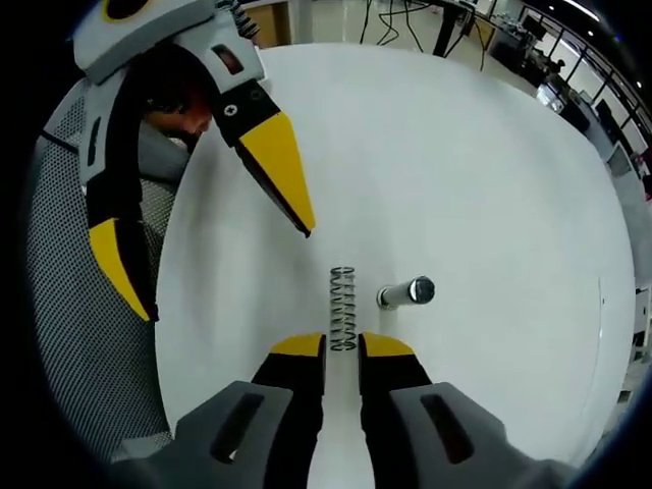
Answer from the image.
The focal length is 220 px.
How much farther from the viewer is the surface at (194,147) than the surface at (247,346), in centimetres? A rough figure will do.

~6 centimetres

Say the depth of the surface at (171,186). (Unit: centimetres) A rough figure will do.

~17 centimetres

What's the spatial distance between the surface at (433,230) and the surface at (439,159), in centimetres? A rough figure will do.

~8 centimetres

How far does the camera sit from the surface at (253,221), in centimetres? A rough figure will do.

~15 centimetres

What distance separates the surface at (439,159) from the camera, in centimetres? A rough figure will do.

~17 centimetres

